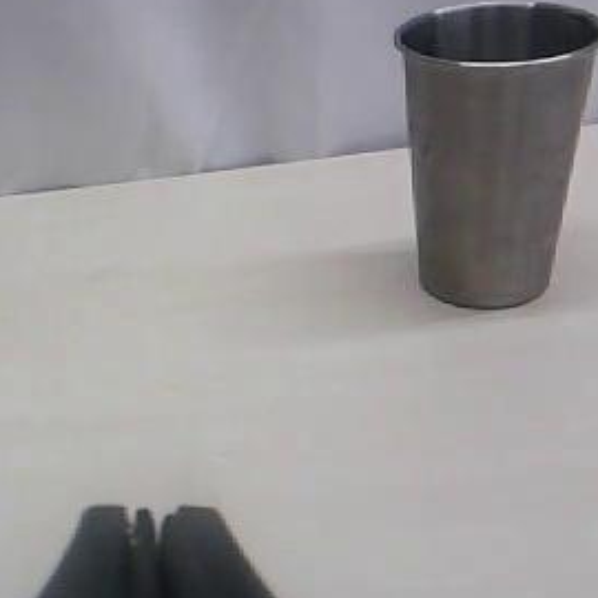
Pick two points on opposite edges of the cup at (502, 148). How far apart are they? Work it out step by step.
True size ≈ 14.5 cm
Opposite edges: (502, 3), (502, 306)
Size in pixels = 306 - 3 = 303 px
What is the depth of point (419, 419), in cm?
45.2
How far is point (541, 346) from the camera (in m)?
0.49
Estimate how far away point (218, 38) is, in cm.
65.6
